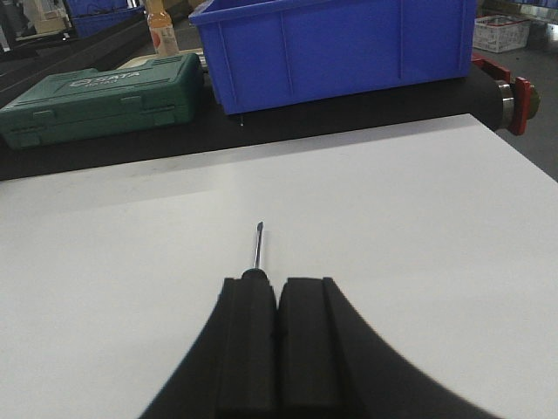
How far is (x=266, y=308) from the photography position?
0.096 meters

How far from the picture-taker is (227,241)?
503mm

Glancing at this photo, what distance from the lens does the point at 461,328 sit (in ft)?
1.130

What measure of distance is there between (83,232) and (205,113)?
33.0 centimetres

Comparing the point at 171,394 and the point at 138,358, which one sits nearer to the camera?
the point at 171,394

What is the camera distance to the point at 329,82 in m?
0.743

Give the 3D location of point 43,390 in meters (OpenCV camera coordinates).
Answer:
(-0.192, 0.158, 0.354)

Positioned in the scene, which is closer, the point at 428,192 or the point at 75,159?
the point at 428,192

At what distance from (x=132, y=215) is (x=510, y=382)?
0.474 metres

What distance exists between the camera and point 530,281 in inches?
14.86

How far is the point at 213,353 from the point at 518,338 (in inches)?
12.71

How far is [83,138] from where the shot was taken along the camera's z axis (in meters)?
0.780

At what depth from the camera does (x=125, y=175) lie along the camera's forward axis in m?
0.715

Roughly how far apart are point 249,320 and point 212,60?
688 millimetres

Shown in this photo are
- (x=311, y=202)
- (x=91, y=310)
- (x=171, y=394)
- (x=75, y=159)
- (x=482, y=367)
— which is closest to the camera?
(x=171, y=394)

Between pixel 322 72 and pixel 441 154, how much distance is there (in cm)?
25.0

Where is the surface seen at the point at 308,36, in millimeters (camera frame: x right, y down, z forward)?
(48, -260, 703)

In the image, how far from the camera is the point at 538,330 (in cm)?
33.3

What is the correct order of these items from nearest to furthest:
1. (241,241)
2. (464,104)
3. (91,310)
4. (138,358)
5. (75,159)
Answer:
(138,358)
(91,310)
(241,241)
(464,104)
(75,159)

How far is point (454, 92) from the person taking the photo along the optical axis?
0.736m

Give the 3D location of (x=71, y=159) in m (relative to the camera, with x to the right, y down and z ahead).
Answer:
(-0.368, -0.066, 0.774)

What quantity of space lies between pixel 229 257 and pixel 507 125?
1.819 ft

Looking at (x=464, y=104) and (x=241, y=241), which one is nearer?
(x=241, y=241)
